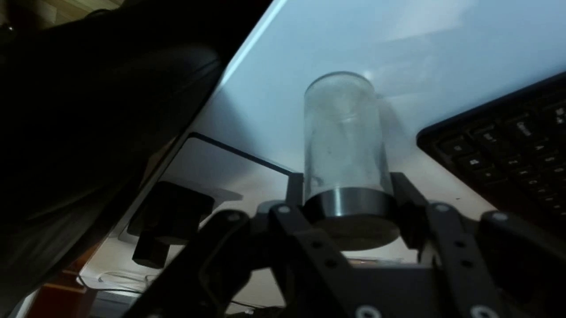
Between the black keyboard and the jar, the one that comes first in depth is the jar.
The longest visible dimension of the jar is 101 mm.
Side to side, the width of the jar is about 41 mm.
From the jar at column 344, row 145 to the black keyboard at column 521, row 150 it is 140 mm.
